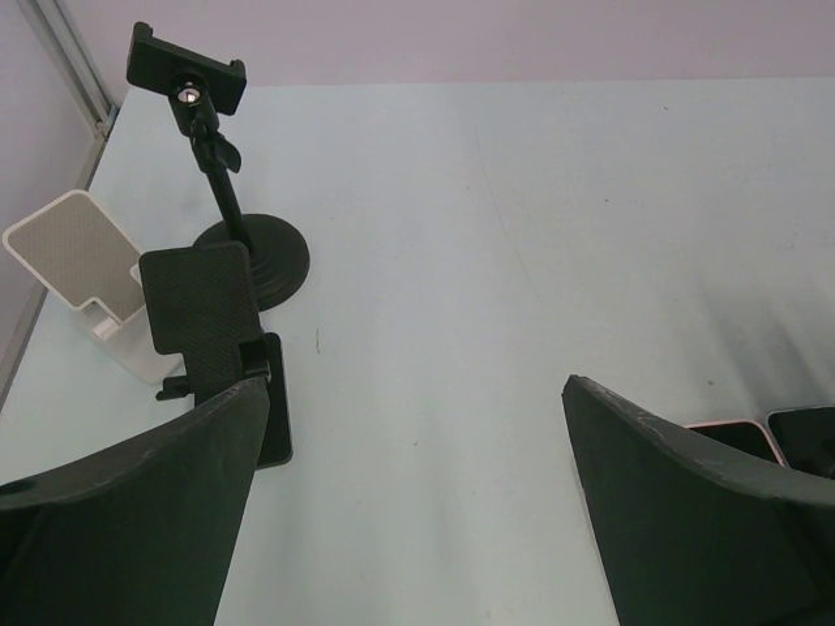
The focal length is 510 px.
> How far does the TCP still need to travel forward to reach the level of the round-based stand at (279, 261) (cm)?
approximately 26 cm
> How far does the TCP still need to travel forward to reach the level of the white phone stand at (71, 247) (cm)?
approximately 19 cm
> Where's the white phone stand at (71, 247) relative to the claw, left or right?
left
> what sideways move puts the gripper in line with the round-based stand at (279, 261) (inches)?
left by 5 in
